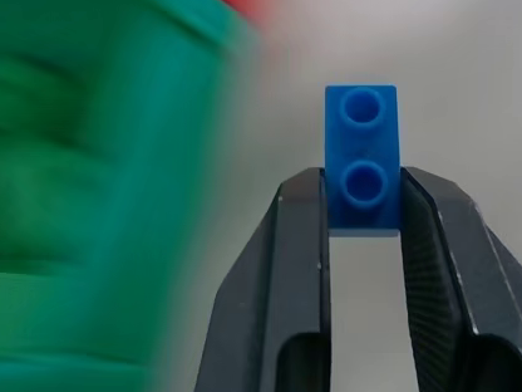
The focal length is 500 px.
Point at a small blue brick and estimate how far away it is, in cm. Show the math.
Location: (362, 138)
Opposite edges: (362, 86), (362, 231)
Size in the image = 231 − 86 = 145 px
True size ≈ 2.9 cm
Depth = focal length × true size ÷ size in the image = 500 × 2.9 ÷ 145 = 10.0 cm
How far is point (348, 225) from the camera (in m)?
0.092
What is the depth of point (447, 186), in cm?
8.4
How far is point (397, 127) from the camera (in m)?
0.097
